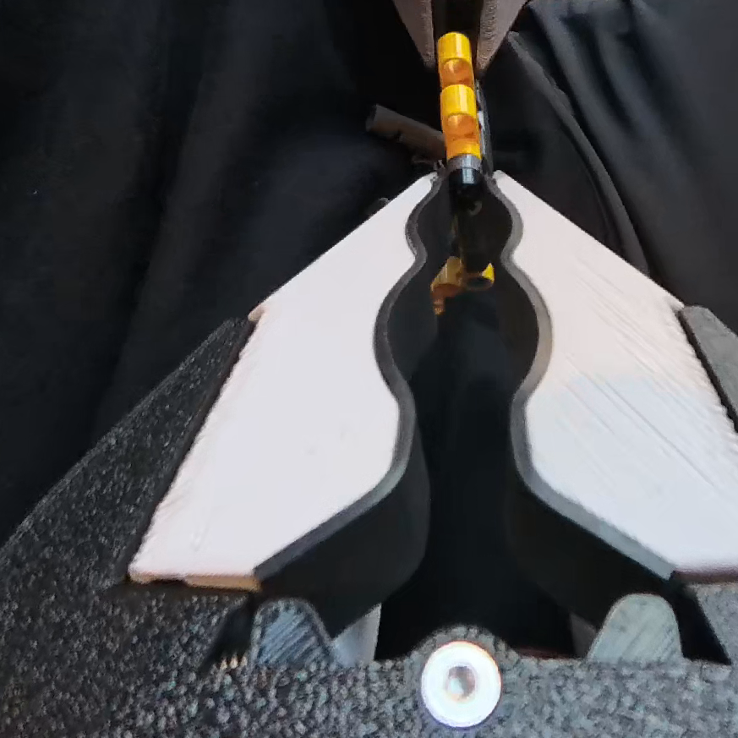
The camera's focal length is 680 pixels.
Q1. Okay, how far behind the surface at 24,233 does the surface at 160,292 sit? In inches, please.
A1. 1.1

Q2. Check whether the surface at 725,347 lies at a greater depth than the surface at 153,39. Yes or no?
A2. No

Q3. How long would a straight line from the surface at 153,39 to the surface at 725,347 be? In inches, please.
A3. 4.8

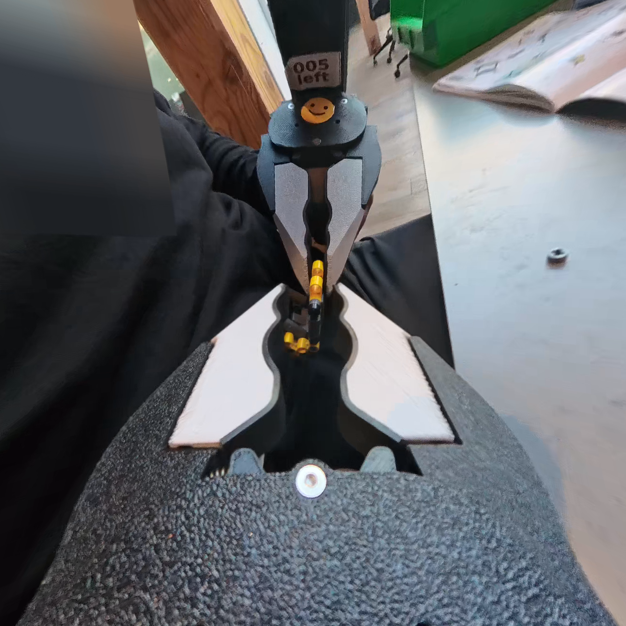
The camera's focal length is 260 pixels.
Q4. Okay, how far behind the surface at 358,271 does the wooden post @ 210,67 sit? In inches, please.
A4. 13.4

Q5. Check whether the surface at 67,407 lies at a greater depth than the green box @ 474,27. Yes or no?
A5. No

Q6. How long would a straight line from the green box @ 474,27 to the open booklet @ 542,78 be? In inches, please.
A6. 8.2

